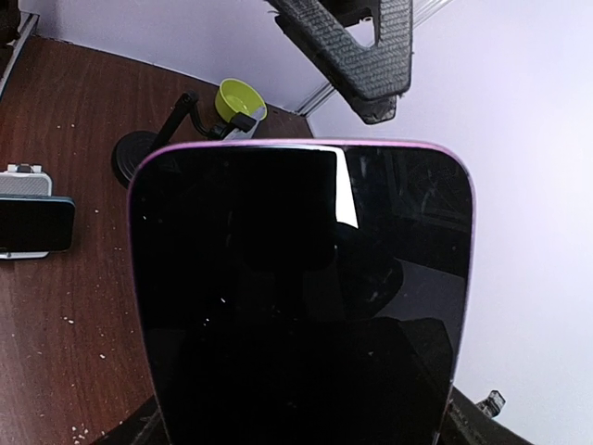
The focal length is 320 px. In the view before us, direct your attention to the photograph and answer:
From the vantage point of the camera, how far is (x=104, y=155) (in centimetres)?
37.7

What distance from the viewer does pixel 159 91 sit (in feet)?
1.658

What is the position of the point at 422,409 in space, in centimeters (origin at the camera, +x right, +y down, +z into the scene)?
(2.9, 4.5, 6.2)

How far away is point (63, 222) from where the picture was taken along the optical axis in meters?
0.254

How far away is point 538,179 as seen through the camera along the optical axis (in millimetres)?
475

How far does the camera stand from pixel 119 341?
0.292 metres

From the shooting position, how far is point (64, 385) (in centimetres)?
22.6

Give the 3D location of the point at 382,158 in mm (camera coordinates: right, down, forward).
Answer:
(15, -11, 55)

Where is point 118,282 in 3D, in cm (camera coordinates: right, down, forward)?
(-21.6, 7.3, 32.4)

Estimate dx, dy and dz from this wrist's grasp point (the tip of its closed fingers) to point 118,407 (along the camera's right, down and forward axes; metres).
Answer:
(-0.196, 0.144, 0.161)

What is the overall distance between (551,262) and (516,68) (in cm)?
39.9

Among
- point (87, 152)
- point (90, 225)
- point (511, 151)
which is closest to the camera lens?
point (90, 225)

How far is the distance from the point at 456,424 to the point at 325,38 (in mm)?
107

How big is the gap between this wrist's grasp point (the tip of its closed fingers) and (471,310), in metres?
0.581

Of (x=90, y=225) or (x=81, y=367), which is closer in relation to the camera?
(x=81, y=367)

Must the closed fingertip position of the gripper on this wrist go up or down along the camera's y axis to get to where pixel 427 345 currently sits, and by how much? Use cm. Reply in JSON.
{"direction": "up", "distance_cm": 2.8}

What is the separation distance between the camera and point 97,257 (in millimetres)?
317

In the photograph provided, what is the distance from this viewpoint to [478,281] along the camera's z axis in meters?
0.546

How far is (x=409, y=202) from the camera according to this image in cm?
5.7

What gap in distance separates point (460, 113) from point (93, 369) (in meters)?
0.757

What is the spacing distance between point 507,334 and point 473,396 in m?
0.153

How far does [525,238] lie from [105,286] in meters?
0.675

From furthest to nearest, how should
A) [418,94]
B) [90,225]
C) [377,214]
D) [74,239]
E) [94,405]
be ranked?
[418,94], [90,225], [74,239], [94,405], [377,214]

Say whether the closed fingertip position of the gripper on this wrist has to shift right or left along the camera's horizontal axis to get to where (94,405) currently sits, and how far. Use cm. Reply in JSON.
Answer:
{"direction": "left", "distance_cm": 21.6}

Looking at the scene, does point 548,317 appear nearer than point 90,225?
No

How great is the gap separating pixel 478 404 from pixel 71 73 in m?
0.759

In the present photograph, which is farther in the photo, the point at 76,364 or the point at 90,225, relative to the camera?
the point at 90,225
